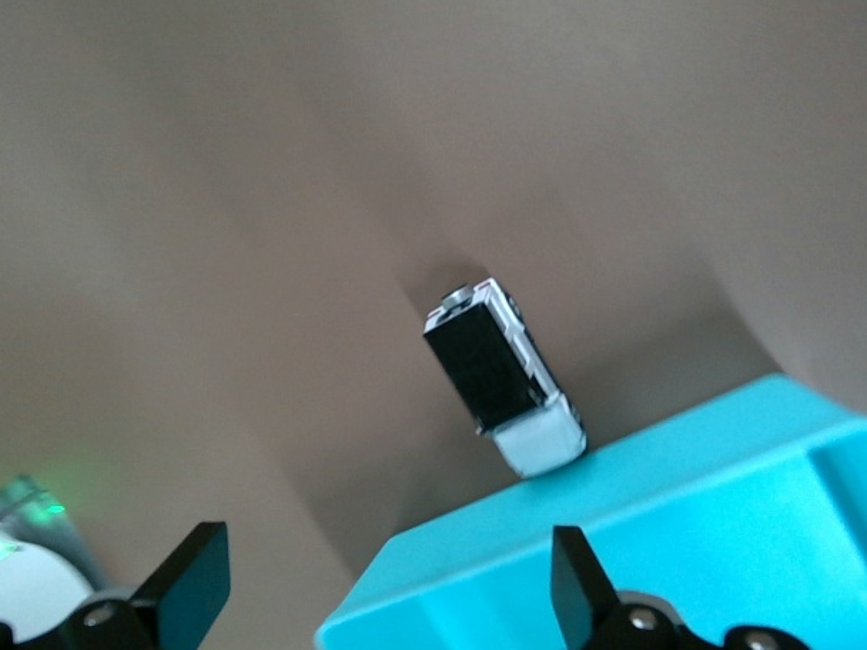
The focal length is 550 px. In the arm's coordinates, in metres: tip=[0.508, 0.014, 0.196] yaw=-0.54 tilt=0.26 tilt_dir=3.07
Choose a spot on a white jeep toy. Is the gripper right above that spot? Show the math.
White jeep toy: at (502, 379)
Spot straight below the gripper: (470, 385)
Error right in the picture ~ 0.017 m
Error up in the picture ~ 0.004 m
Picture right, in the arm's axes = (cos(yaw), sin(yaw)) = (cos(-0.54), sin(-0.54)) = (0.858, -0.514)
Picture up, in the arm's axes = (-sin(yaw), cos(yaw)) = (0.514, 0.858)
Move = error right * picture right + error up * picture up = 0.017 * (0.858, -0.514) + 0.004 * (0.514, 0.858) = (0.017, -0.005) m
Target = tip + move = (0.508, 0.014) + (0.017, -0.005) = (0.525, 0.009) m
Length of the move = sqrt(0.017**2 + (-0.005)**2) = 0.018 m
Lined up (within 0.02 m)? 0.018 < 0.02, so yes
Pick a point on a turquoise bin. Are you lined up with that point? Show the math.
Turquoise bin: at (713, 519)
Spot straight below the gripper: (470, 385)
Error right in the picture ~ 0.143 m
Error up in the picture ~ -0.090 m
Picture right, in the arm's axes = (cos(yaw), sin(yaw)) = (cos(-0.54), sin(-0.54)) = (0.858, -0.514)
Picture up, in the arm's axes = (-sin(yaw), cos(yaw)) = (0.514, 0.858)
Move = error right * picture right + error up * picture up = 0.143 * (0.858, -0.514) + (-0.090) * (0.514, 0.858) = (0.076, -0.151) m
Target = tip + move = (0.508, 0.014) + (0.076, -0.151) = (0.584, -0.137) m
Length of the move = sqrt(0.076**2 + (-0.151)**2) = 0.169 m
Lined up (within 0.02 m)? 0.169 >= 0.02, so no
